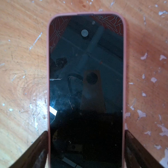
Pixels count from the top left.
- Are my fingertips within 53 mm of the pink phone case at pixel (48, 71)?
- no
